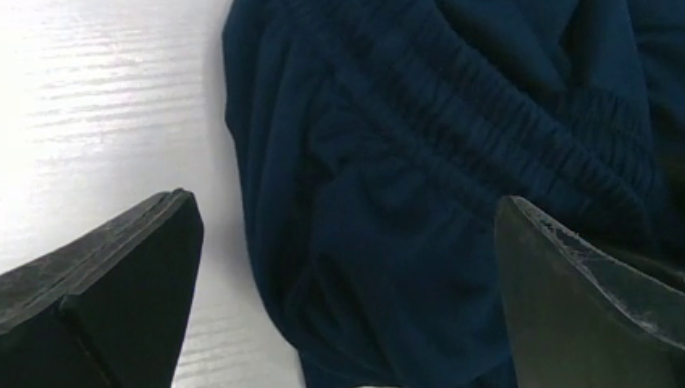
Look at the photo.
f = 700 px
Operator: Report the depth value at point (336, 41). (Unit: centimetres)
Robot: 25.8 cm
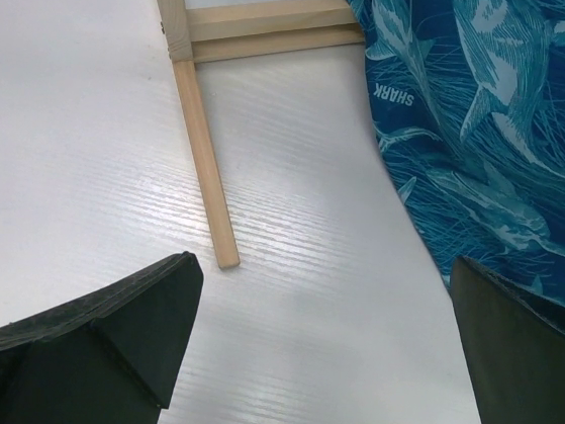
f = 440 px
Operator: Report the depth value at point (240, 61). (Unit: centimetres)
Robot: 30.1 cm
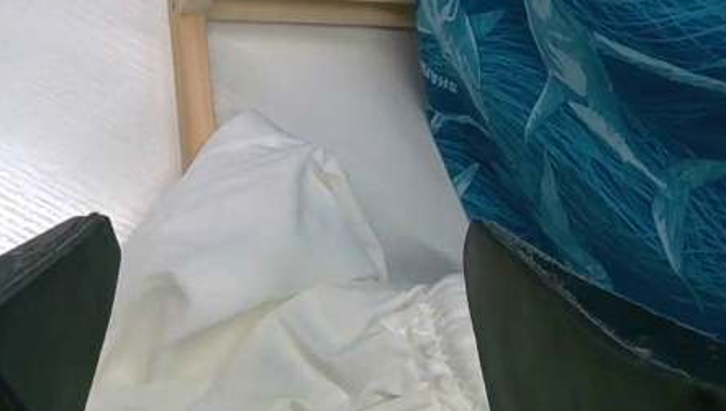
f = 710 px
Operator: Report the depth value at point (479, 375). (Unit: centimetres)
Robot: 27.6 cm
